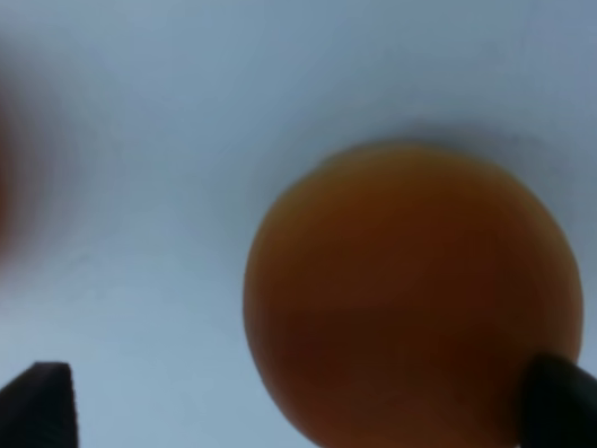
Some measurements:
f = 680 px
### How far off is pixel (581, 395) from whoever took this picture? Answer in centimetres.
10.1 cm

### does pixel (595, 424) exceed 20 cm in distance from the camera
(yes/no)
No

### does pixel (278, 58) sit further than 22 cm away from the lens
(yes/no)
No

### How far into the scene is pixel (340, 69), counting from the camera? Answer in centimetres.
15.8 cm

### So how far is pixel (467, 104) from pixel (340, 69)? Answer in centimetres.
3.1 cm

